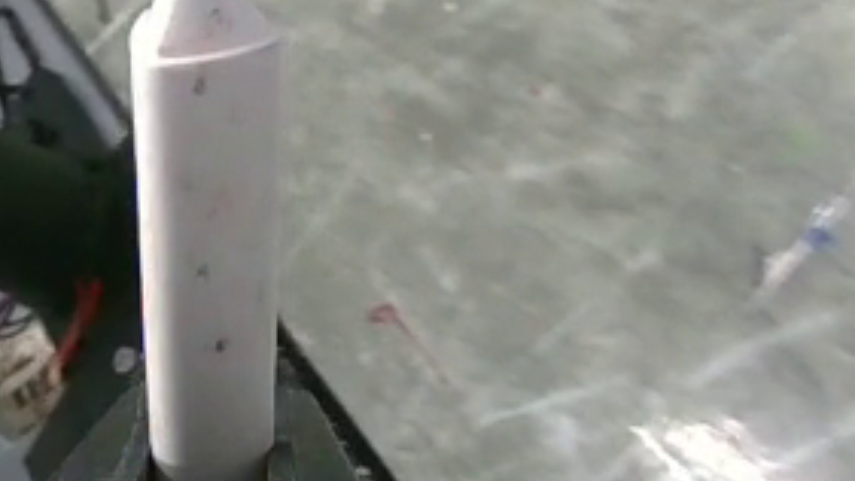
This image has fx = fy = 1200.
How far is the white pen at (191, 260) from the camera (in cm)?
10.7
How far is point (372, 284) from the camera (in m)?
0.387
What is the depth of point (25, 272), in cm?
47.0
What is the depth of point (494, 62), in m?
0.373
